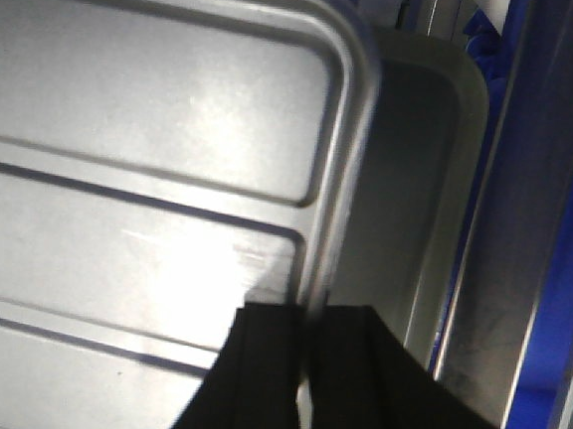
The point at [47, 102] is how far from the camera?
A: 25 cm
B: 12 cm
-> B
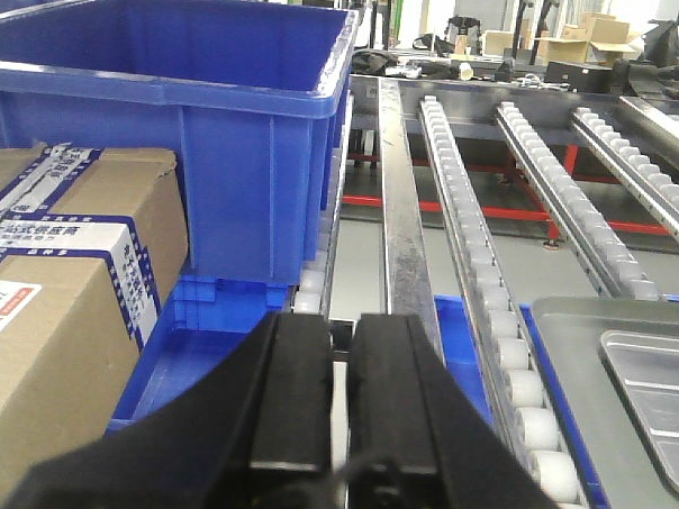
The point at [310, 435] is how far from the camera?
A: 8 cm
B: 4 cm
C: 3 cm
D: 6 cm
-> A
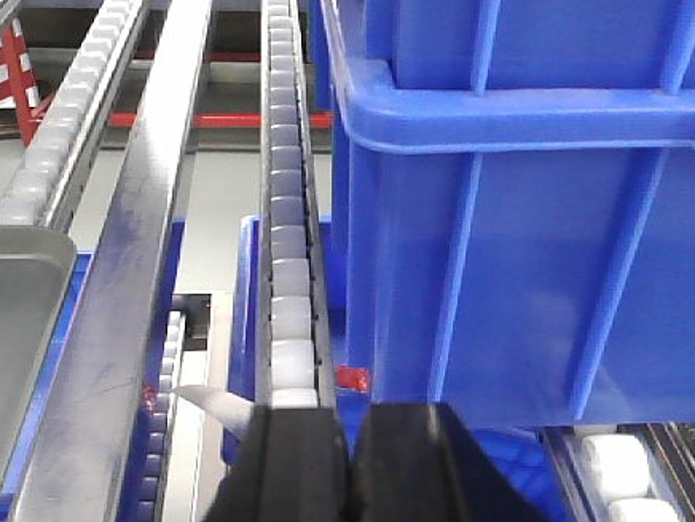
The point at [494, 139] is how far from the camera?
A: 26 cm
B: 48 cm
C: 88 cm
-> A
